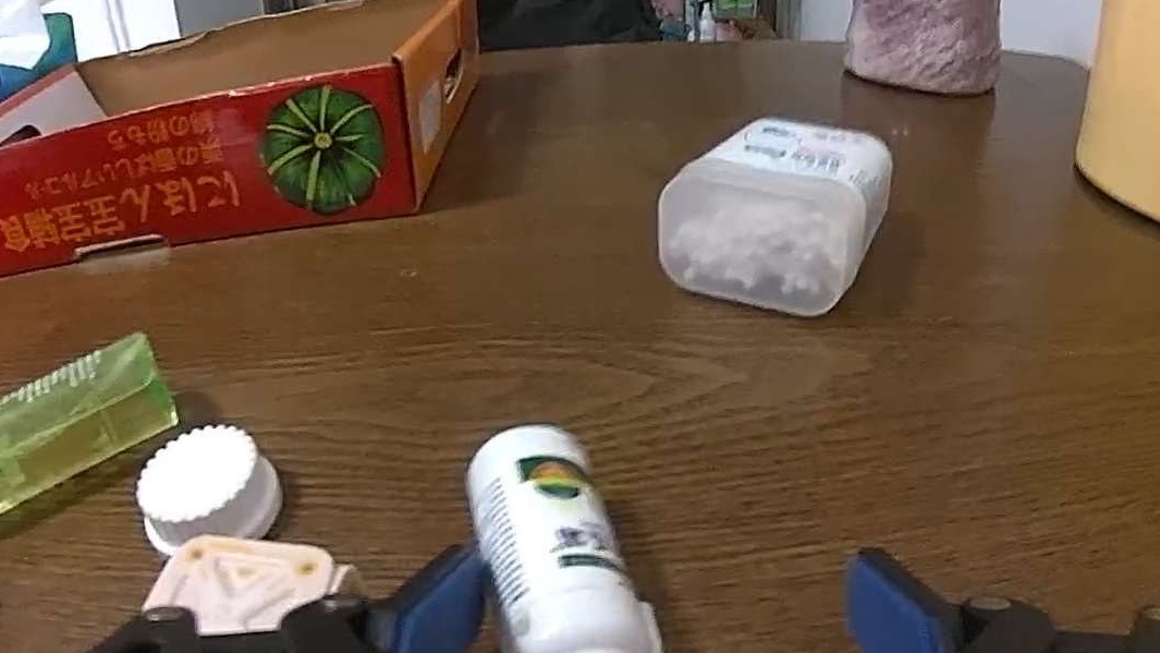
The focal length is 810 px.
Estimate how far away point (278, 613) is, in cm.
13.6
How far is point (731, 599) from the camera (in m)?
0.180
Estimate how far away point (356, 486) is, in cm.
21.1
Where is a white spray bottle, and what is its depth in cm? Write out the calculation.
Position in the image: (560, 572)
Endpoints: (499, 632), (637, 596)
Apparent span = √((637 - 499)² + (632 - 596)²) = 143 px
Actual span ≈ 2.8 cm
Depth = focal length × actual span / apparent span = 810 × 2.8 / 143 = 15.9 cm
